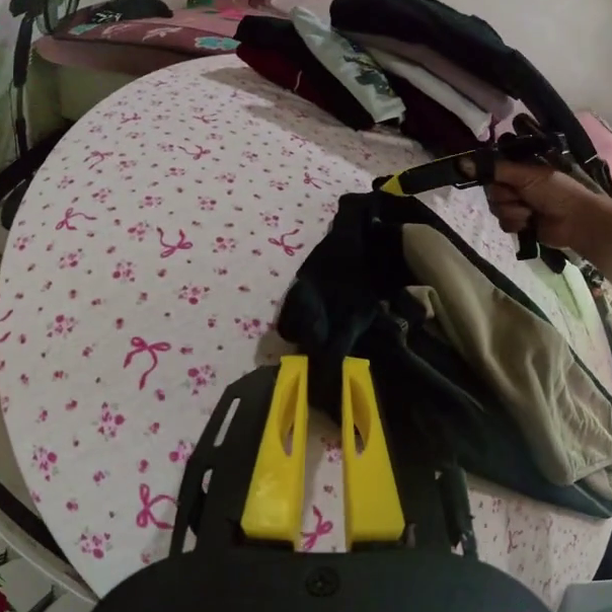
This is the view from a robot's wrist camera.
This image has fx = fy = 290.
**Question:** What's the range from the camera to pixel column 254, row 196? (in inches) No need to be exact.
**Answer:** 12 in

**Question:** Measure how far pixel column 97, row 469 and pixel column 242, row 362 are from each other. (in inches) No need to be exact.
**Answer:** 5 in

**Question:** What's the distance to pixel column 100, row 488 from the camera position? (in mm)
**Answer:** 126 mm

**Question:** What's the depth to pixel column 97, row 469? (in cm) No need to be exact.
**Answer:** 13 cm

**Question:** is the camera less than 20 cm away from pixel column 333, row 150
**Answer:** No

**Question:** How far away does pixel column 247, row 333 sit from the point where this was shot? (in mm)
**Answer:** 215 mm

